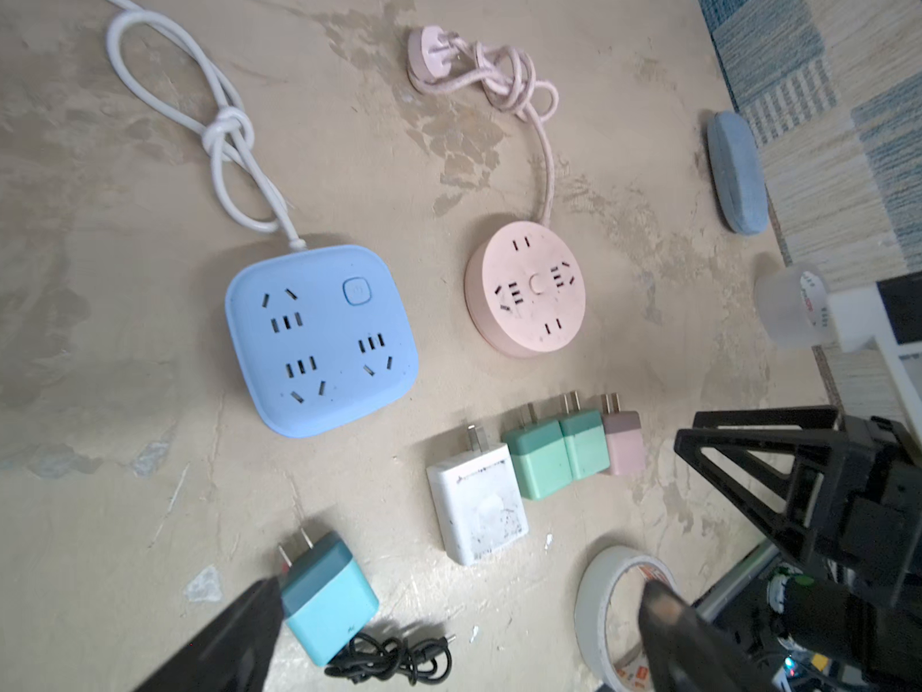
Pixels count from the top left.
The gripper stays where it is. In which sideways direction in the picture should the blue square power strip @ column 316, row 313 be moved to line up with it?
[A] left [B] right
B
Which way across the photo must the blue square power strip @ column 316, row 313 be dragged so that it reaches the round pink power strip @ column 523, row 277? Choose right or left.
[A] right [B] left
A
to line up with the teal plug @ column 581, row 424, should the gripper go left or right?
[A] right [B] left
A
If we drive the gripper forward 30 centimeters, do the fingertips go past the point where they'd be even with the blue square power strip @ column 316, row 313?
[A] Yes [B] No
A
